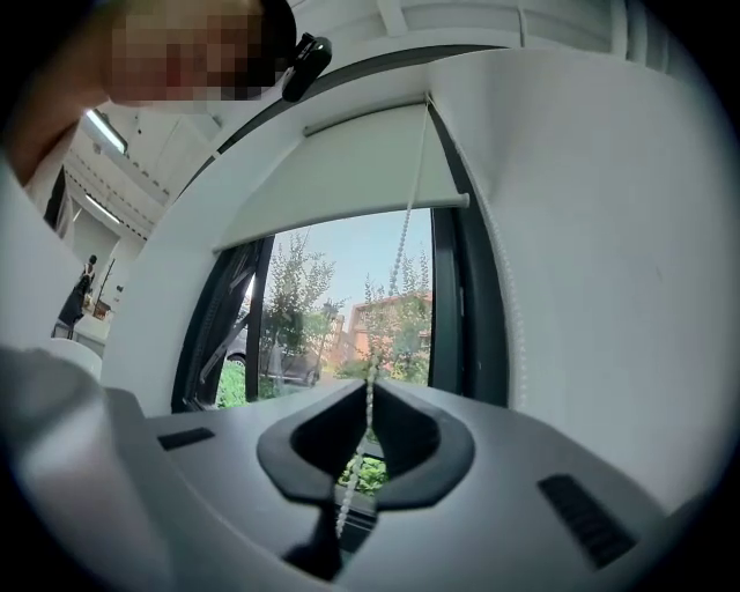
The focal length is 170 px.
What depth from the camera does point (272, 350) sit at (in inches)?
21.91

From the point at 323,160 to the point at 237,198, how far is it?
1.195ft

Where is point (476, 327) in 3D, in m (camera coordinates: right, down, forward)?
(0.126, 0.041, 0.185)

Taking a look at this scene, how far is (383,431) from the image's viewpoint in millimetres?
83

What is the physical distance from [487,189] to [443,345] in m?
0.239

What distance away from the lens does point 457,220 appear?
27.9cm

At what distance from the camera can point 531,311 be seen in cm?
12.2

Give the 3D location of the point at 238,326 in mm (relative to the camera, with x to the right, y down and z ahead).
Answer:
(-492, 127, 557)

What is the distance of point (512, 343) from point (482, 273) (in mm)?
96

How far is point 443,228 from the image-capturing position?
0.971 ft

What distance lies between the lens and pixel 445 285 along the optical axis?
0.821 feet

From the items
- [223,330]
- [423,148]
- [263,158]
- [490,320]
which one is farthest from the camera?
[263,158]

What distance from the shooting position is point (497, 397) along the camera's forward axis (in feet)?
0.462

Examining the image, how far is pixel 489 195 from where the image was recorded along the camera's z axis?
20.6 cm

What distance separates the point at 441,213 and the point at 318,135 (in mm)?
879

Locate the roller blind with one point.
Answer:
[335, 175]

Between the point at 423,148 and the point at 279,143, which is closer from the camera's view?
the point at 423,148

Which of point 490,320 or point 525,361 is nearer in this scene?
point 525,361
